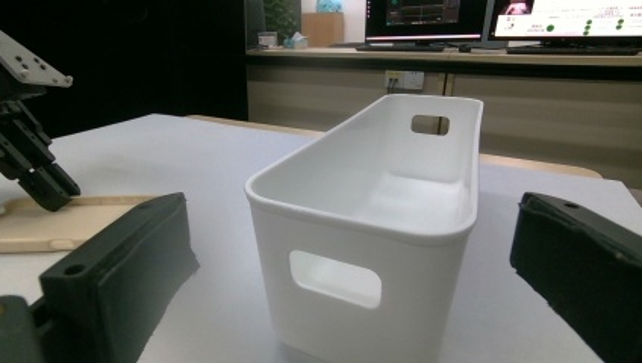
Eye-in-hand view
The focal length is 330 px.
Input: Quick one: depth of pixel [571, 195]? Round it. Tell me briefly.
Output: The camera is separated from pixel [571, 195] by 0.3m.
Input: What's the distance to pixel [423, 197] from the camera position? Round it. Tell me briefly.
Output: Measured from the camera, pixel [423, 197] is 0.3m away.
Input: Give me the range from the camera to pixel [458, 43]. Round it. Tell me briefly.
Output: Pixel [458, 43] has a depth from the camera of 1.6m.
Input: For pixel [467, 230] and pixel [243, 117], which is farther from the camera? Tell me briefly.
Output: Comparing pixel [243, 117] and pixel [467, 230], the more distant object is pixel [243, 117].
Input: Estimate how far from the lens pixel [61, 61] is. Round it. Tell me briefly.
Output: Pixel [61, 61] has a depth from the camera of 1.2m.
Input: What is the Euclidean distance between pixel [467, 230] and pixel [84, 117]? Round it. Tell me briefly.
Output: The real-world distance between pixel [467, 230] and pixel [84, 117] is approximately 1.6m.
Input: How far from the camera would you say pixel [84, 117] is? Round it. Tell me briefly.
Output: The z-distance from the camera to pixel [84, 117] is 1.3m.
